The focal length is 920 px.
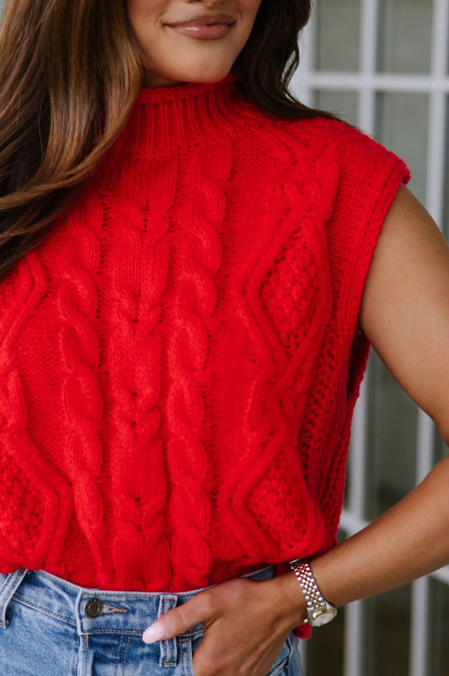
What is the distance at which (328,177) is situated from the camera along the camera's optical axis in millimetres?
1146

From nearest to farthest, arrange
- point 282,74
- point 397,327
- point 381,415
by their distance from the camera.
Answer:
point 397,327, point 282,74, point 381,415

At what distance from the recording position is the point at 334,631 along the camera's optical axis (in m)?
2.35

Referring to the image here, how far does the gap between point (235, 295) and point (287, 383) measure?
0.41 ft

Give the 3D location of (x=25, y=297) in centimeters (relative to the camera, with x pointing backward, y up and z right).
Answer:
(-115, 5, -25)

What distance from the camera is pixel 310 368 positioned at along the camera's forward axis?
44.7 inches

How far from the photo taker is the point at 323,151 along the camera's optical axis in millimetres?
1176

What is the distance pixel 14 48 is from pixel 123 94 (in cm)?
18

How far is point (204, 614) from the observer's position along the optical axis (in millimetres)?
1104

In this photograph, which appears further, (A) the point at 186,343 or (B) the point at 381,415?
(B) the point at 381,415

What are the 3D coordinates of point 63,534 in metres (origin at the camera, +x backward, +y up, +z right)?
(-1.13, -0.24, -0.20)

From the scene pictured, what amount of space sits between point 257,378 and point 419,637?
3.58ft

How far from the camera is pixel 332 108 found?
218 centimetres

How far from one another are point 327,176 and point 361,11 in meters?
1.01

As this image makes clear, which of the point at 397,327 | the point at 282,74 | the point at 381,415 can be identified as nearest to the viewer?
the point at 397,327

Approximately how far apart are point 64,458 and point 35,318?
18 cm

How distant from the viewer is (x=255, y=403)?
110cm

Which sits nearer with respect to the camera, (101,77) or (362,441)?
(101,77)

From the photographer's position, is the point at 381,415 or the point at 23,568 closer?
the point at 23,568

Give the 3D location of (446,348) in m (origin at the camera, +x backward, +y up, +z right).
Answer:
(-1.05, -0.01, 0.25)

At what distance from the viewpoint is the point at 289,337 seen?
1125 millimetres

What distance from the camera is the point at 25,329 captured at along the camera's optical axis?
1149 mm

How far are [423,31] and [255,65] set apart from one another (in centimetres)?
71
